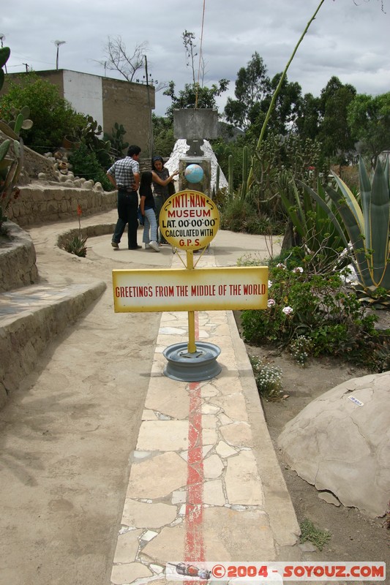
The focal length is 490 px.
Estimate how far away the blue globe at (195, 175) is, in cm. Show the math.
Endpoints: (193, 163), (193, 183)
True size ≈ 30.4 cm
Size in the image = 183 - 163 = 20 px
Depth = focal length * true size / size in the image = 490 * 30.4 / 20 = 744.8 cm
